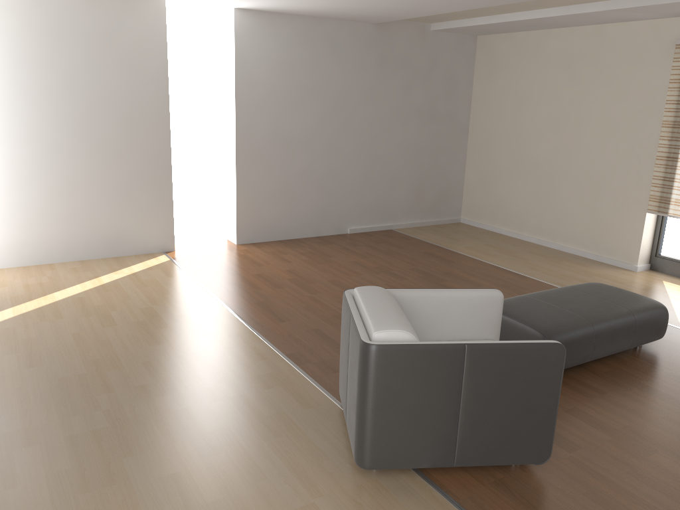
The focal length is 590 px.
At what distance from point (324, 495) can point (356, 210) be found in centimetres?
516

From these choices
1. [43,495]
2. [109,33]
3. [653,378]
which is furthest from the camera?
[109,33]

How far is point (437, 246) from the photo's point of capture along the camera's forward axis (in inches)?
275

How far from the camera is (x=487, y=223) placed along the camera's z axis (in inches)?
314

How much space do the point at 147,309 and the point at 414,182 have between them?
4299 millimetres

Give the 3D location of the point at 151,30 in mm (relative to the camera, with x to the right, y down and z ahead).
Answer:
(-1820, -2173, 5692)

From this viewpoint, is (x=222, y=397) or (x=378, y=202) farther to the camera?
(x=378, y=202)

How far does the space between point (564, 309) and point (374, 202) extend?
392 centimetres

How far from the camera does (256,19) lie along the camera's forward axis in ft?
20.3

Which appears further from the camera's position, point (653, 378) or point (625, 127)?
point (625, 127)

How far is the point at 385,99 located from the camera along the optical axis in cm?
727

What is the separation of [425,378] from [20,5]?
4859 mm

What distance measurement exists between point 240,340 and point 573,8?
442cm

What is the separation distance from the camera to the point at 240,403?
327 cm

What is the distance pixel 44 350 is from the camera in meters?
3.83

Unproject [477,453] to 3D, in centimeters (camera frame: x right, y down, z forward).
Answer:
(62, 90, 267)

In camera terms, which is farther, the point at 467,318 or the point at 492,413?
the point at 467,318

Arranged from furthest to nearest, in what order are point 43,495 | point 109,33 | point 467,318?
point 109,33 → point 467,318 → point 43,495

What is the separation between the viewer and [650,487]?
2.68m

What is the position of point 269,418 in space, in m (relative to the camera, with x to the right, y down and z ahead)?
(-0.38, 0.87, 3.13)

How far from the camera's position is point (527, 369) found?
259 centimetres

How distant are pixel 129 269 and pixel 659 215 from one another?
5399 millimetres

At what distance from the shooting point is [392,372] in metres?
2.52
